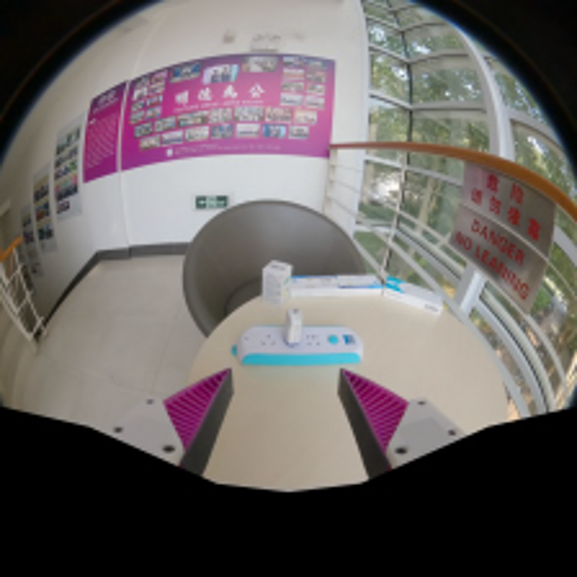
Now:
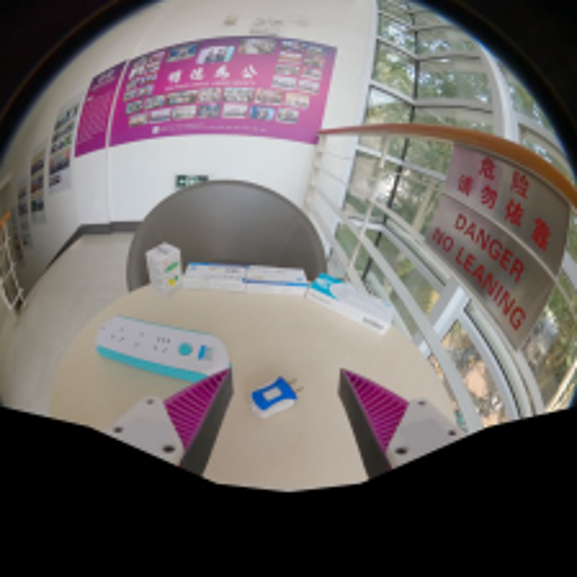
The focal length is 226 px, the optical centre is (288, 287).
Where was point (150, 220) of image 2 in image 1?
[199, 242]
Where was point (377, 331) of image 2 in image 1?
[434, 313]
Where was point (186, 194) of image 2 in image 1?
[229, 215]
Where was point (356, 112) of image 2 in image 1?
[361, 123]
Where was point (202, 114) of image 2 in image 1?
[215, 135]
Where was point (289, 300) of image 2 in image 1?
[373, 298]
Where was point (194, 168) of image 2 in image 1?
[213, 189]
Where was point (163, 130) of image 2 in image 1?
[177, 152]
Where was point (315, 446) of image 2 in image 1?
[426, 386]
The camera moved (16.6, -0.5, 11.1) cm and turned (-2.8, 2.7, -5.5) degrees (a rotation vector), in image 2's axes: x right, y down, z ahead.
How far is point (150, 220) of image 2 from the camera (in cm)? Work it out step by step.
In image 1: (199, 242)
Lens distortion: too large to triangulate
Estimated depth ≈ 77.2 cm
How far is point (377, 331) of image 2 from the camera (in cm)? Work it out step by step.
In image 1: (434, 313)
Lens distortion: too large to triangulate
Estimated depth ≈ 36.1 cm
